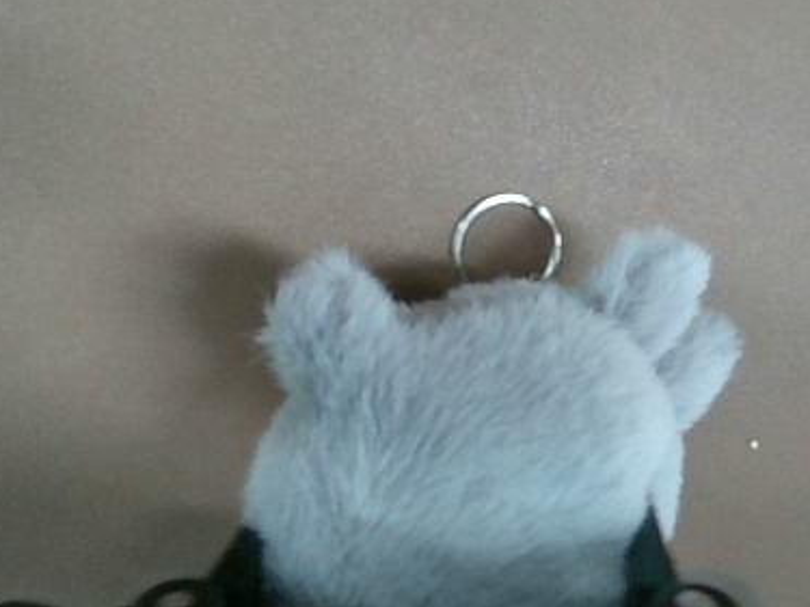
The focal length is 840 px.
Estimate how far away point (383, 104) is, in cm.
16.1
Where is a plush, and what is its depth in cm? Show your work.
Location: (467, 456)
Endpoints: (247, 489), (679, 489)
Size in the image = 679 - 247 = 432 px
Real size: about 7.0 cm
Depth = focal length * real size / size in the image = 840 * 7.0 / 432 = 13.6 cm
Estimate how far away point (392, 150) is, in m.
0.16
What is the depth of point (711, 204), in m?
0.19
